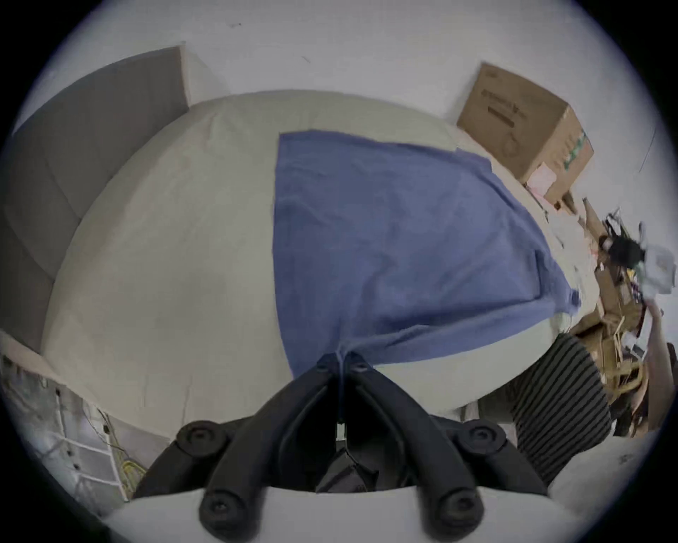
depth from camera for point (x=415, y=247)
Seen from the camera, point (x=415, y=247) lies at a depth of 24.8 centimeters.
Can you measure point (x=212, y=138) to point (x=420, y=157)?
Measured in 3D, the distance from point (x=212, y=138) to point (x=420, y=157) is 48.9 centimeters.
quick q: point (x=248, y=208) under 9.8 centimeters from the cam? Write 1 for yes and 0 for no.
0
